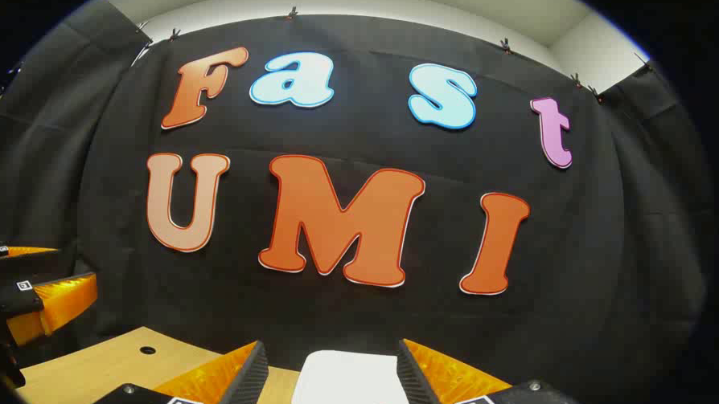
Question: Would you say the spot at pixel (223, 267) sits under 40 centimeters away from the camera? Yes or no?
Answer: No.

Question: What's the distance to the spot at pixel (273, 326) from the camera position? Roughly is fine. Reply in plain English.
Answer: Its depth is about 54 centimeters.

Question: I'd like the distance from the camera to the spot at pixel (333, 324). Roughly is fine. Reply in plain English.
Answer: 55 centimeters or so.

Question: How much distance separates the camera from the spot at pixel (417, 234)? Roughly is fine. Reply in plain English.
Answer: It's about 57 centimeters away.

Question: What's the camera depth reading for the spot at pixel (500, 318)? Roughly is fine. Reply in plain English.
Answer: 56 centimeters, roughly.

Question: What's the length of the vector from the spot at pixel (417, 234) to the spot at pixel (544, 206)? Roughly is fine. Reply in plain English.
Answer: 41 centimeters or so.

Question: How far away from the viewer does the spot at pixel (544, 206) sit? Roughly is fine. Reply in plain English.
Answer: About 60 centimeters from the camera.

